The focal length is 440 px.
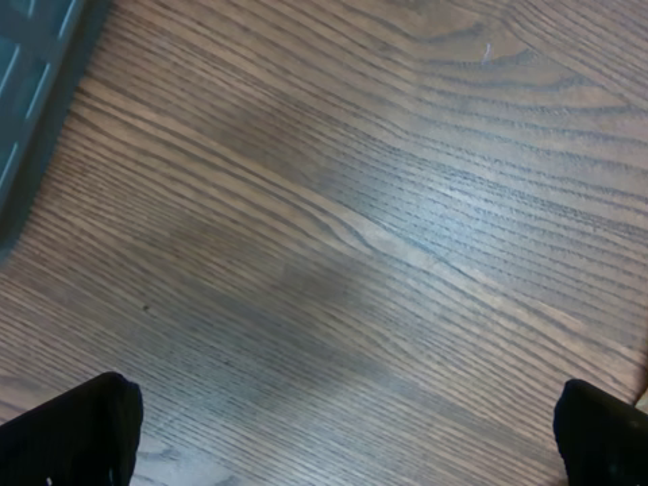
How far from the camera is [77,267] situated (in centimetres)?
24.0

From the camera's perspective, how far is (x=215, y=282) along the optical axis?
24.1cm

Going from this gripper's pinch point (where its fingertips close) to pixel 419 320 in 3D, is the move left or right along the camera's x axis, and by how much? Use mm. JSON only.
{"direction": "right", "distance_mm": 50}

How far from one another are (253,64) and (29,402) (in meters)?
0.22

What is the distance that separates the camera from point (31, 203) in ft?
0.77

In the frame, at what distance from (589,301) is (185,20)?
26.9cm

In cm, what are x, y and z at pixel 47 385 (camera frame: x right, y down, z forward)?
(-15.1, 7.8, 24.4)

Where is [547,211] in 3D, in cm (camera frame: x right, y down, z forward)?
(12.4, -1.8, 23.8)

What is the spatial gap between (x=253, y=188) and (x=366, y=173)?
0.06m

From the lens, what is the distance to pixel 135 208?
23.8 centimetres

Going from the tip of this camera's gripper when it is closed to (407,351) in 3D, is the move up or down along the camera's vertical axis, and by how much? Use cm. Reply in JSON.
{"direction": "down", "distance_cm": 2.7}

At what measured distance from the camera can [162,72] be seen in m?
0.23

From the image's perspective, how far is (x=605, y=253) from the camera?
0.24 m

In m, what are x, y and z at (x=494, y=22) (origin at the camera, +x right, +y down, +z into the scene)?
(0.092, -0.120, 0.232)

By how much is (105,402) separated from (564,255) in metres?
0.23

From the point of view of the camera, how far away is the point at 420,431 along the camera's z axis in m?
0.24

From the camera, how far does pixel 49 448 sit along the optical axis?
0.236 ft

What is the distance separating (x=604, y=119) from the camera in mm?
235

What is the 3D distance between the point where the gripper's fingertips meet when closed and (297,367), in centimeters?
15.3

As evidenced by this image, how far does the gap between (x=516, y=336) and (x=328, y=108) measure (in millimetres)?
164

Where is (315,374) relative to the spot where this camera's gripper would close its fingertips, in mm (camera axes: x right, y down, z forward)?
(-8, 39, 148)

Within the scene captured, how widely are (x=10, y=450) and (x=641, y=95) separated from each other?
30.1 cm
